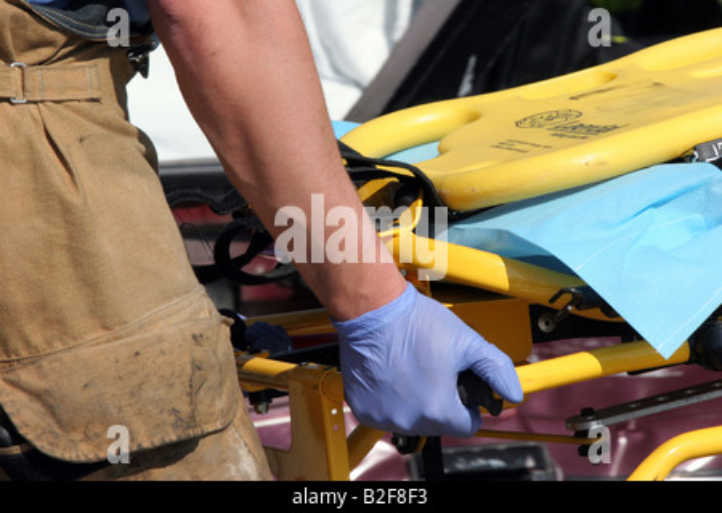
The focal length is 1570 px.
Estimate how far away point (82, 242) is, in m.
1.132
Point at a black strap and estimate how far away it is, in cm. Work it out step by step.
Position in the image: (385, 170)
Edge pixels: (340, 154), (445, 206)
Size in pixels = √((445 − 340)² + (206 − 154)²) = 117 px
Real size ≈ 10.0 cm
Distance from the camera = focal length × real size ÷ size in pixels = 1570 × 10.0 ÷ 117 = 134.2 cm
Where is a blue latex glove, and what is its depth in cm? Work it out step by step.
Position in the image: (417, 367)
Edge pixels: (340, 348), (522, 395)
Size in pixels = √((522 − 340)² + (395 − 348)²) = 188 px
Real size ≈ 14.3 cm
Distance from the camera = focal length × real size ÷ size in pixels = 1570 × 14.3 ÷ 188 = 119.4 cm
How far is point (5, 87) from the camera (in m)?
1.127
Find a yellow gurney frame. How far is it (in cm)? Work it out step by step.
Position in the image: (488, 273)
Edge pixels: (247, 388), (690, 355)
Size in pixels = √((690 − 247)² + (388 − 355)²) = 444 px
Real size ≈ 37.0 cm
Distance from the camera = focal length × real size ÷ size in pixels = 1570 × 37.0 ÷ 444 = 130.8 cm
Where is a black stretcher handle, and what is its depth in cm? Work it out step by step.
Position in the image: (478, 393)
Edge pixels: (459, 377), (501, 411)
Size in pixels = √((501 − 459)² + (411 − 377)²) = 54 px
Real size ≈ 4.1 cm
Distance from the camera = focal length × real size ÷ size in pixels = 1570 × 4.1 ÷ 54 = 119.2 cm
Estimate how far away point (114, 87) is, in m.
1.181
